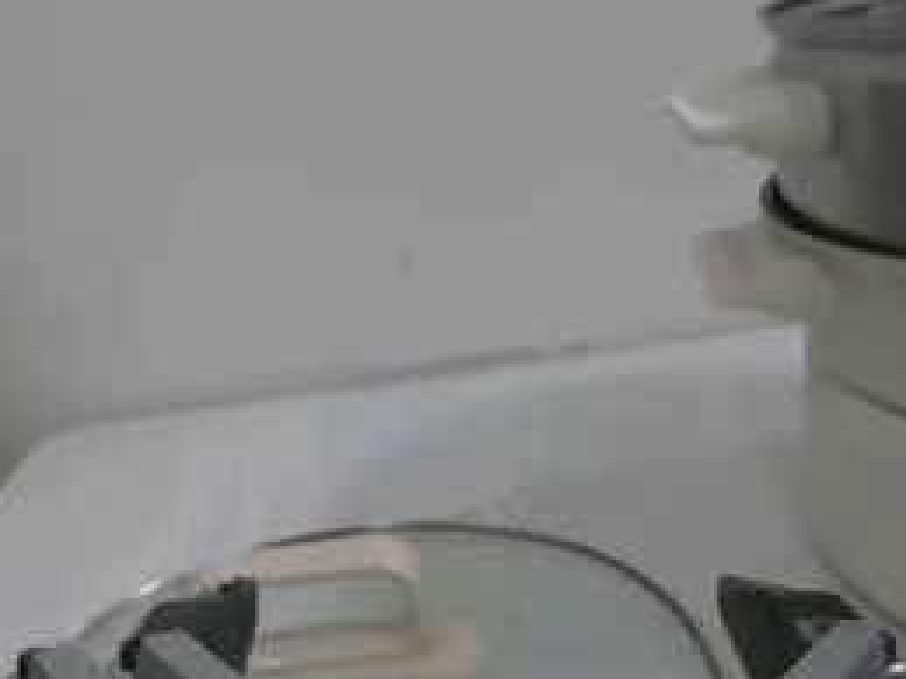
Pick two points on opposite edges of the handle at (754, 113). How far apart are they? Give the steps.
Actual size ~ 5.2 cm
Edges: (669, 113), (827, 113)
Size in pixels = 827 - 669 = 158 px
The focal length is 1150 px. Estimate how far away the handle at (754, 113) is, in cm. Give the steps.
Depth = focal length * actual size / size in pixels = 1150 * 5.2 / 158 = 37.8 cm
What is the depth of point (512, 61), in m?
0.698
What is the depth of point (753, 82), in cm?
39.9
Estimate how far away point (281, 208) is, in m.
0.729
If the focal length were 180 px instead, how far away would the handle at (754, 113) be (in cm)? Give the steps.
Depth = focal length * actual size / size in pixels = 180 * 5.2 / 158 = 5.9 cm
